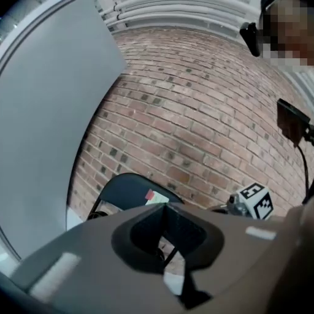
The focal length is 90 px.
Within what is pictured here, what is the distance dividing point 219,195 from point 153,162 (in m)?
0.352

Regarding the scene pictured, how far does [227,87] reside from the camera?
1.231 feet

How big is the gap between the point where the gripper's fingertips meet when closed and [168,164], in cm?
31.4

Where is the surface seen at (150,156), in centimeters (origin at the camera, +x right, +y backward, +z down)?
(-3.4, -43.9, -0.1)

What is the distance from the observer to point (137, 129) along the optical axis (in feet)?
1.507

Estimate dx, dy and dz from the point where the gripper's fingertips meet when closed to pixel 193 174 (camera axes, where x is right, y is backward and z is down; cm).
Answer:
(15.1, -28.6, 2.6)

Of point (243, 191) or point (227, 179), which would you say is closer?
point (243, 191)

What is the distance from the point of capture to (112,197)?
396 millimetres

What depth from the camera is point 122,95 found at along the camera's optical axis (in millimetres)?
493

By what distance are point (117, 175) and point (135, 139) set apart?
0.209 metres

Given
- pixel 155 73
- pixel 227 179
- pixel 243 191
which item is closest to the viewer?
pixel 243 191

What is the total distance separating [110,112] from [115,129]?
122 mm

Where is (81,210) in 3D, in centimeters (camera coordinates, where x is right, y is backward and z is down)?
(-55.1, -51.3, 38.1)

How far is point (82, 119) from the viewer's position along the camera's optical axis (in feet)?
1.306

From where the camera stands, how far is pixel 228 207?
0.184 meters

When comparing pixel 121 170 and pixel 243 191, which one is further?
pixel 121 170

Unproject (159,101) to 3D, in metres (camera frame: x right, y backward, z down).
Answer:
(0.012, -0.445, -0.293)

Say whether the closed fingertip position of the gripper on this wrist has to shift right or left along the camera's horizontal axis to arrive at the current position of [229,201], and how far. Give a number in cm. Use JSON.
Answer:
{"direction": "right", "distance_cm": 17.3}

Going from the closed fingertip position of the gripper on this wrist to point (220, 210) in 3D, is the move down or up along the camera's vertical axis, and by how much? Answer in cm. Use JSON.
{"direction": "down", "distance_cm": 8.7}

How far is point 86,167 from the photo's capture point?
514 millimetres

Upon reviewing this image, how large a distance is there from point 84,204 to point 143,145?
0.586 m

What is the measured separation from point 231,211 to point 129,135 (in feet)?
1.657

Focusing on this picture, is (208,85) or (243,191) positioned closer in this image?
(243,191)

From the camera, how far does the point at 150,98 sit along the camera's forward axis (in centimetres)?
45.6

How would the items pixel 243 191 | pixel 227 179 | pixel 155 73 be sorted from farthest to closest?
pixel 155 73 > pixel 227 179 > pixel 243 191

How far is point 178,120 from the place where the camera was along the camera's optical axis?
0.420m

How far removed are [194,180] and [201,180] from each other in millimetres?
34
